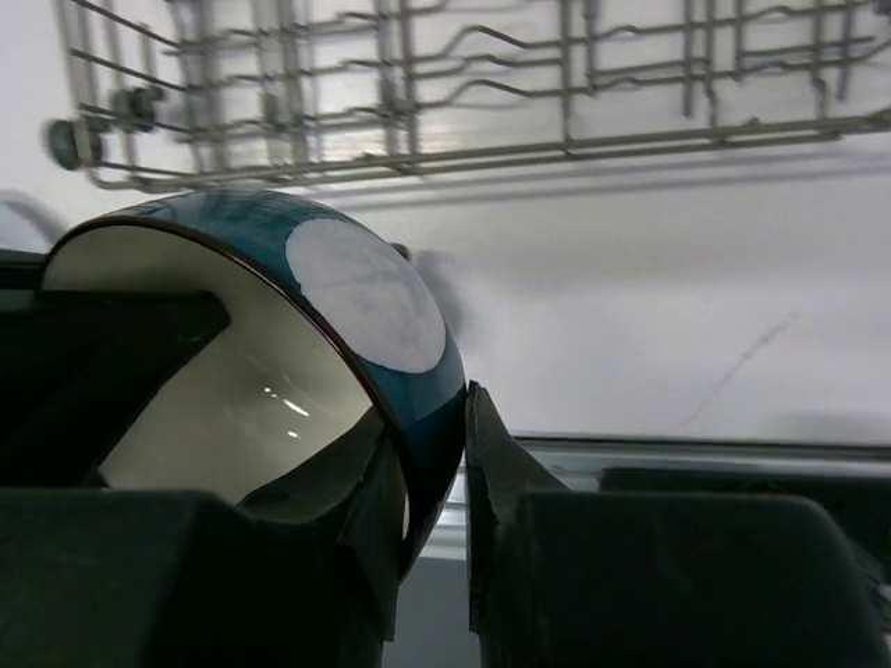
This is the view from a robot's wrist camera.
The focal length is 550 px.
Going 30 inches along the direction the fingers point: short of the rack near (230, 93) still?

No.

Do you need to move left to be aligned with the rack?

Yes.

